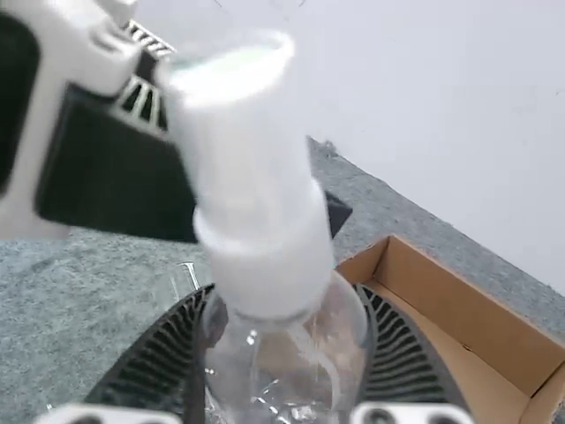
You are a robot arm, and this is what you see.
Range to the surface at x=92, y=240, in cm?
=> Estimated at 34.3 cm.
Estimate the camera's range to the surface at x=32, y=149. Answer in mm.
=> It's roughly 72 mm from the lens.
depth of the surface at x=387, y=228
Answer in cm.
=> I'd say 48.0 cm.
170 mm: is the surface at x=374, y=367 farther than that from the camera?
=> no
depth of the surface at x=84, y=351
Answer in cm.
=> Close to 25.7 cm.
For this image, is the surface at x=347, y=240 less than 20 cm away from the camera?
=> no
